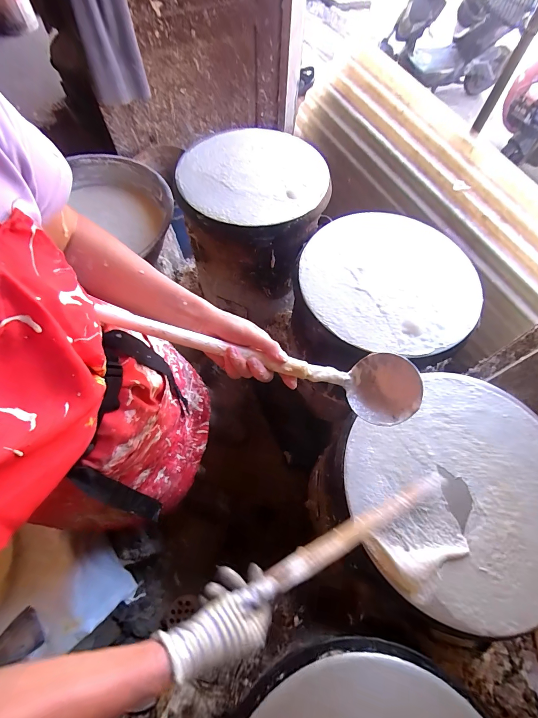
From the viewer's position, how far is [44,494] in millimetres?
289

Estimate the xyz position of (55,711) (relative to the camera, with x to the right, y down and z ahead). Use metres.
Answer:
(-0.186, 0.308, 0.291)

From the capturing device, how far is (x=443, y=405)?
0.566 meters

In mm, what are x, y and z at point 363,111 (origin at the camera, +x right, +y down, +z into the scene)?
(464, -1219, 1643)

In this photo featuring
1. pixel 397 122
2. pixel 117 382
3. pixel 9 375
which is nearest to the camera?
pixel 9 375

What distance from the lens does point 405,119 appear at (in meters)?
1.590

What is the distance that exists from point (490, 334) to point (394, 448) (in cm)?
103.3

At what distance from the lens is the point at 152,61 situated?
132.9cm

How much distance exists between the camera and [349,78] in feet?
5.850

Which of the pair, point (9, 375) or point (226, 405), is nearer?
point (9, 375)

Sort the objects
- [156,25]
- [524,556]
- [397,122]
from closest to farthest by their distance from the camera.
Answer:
[524,556]
[156,25]
[397,122]

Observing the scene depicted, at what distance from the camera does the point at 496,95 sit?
1190 mm

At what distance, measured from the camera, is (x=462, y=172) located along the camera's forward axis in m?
1.375

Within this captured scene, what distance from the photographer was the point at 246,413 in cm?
133.4

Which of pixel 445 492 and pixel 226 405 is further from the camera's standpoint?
pixel 226 405

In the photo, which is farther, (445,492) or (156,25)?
(156,25)

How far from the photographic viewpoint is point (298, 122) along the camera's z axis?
6.521 feet

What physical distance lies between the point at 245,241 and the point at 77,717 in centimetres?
78.6

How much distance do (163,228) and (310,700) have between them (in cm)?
121.5

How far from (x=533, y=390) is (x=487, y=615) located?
0.611m

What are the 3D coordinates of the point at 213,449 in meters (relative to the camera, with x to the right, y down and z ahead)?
(-0.209, 0.342, 1.260)

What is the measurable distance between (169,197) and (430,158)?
1162mm

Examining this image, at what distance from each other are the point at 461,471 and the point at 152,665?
18.45 inches
